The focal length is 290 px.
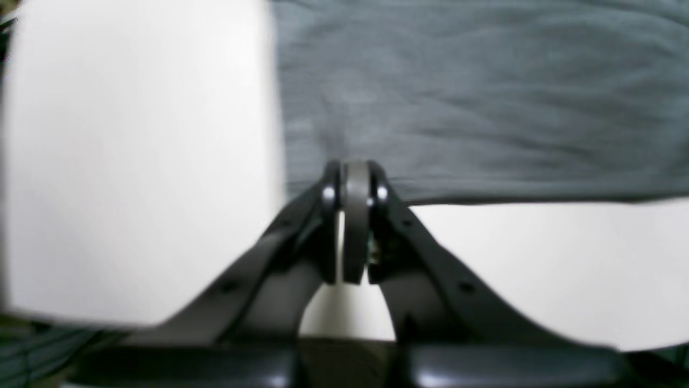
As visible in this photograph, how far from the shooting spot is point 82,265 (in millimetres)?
169

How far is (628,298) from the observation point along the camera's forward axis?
0.142m

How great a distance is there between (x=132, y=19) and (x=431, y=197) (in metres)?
0.205

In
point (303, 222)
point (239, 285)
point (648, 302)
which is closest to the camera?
point (239, 285)

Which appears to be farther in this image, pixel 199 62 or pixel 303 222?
pixel 199 62

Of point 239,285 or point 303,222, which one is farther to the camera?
point 303,222

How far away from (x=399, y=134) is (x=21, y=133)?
231mm

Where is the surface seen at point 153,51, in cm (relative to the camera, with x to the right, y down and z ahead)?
(-11.6, -8.6, 17.1)

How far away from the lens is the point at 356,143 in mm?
162

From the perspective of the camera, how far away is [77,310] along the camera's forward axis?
0.167m

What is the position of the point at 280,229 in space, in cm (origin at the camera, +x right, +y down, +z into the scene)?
(-2.0, 0.9, 8.3)

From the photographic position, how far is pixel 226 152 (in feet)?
0.541

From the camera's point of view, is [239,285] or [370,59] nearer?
[239,285]

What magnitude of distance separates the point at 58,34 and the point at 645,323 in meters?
0.365

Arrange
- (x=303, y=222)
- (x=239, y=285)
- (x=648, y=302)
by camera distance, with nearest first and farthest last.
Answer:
(x=239, y=285) < (x=303, y=222) < (x=648, y=302)

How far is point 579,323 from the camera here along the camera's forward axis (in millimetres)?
144

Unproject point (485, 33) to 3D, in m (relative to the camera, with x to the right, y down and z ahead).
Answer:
(0.075, -0.091, 0.161)

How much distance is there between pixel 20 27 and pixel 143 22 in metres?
0.086

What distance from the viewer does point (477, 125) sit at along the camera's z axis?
158 mm

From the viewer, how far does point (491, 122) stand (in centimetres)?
15.7

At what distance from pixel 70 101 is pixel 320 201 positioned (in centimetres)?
18.9

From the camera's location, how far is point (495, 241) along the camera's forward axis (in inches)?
5.97

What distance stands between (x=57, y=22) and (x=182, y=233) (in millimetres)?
156
